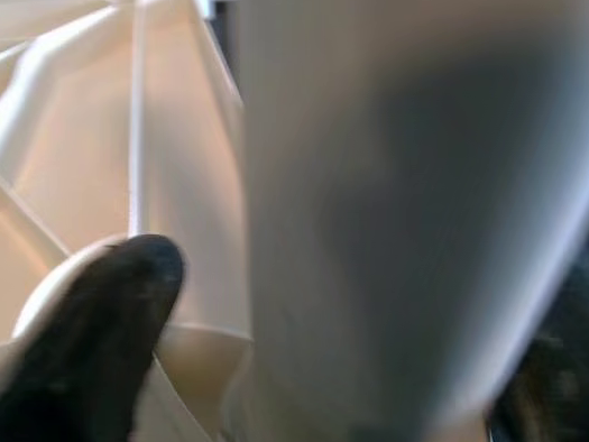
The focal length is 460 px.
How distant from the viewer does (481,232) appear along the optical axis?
0.232 ft

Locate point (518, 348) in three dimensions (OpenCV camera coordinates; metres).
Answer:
(0.031, 0.018, 0.065)

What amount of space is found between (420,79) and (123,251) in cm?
5.8

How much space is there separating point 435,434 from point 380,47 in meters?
0.061

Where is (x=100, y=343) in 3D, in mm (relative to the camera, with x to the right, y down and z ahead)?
(-31, 20, 72)

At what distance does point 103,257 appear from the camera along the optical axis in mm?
83

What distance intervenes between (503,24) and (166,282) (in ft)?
0.229

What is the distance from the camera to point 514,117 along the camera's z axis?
0.235 feet

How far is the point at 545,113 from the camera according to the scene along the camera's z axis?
72 mm

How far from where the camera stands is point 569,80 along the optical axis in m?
0.073

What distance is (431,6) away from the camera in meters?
0.074

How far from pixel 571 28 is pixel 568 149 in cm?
1.9

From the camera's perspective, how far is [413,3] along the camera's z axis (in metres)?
0.075

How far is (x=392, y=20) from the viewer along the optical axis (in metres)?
0.077
